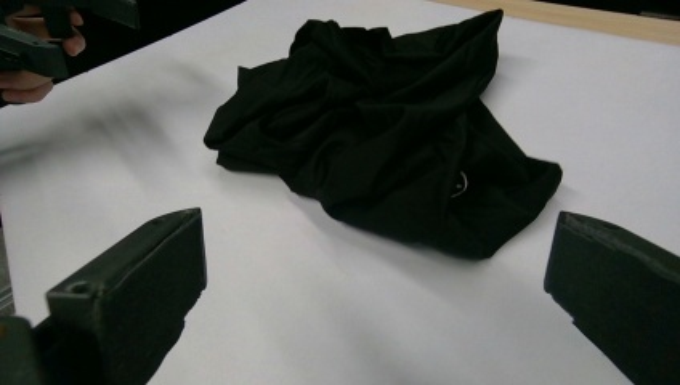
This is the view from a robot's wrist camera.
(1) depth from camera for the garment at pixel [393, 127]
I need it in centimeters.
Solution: Roughly 20.6 cm from the viewpoint.
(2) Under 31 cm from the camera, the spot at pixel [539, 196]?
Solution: yes
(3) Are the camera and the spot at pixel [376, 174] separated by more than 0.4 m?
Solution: no
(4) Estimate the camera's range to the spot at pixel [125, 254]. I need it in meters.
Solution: The camera is 0.066 m from the spot at pixel [125, 254].
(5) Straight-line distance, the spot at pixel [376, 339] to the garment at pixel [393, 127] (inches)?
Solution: Best guess: 4.6 in.
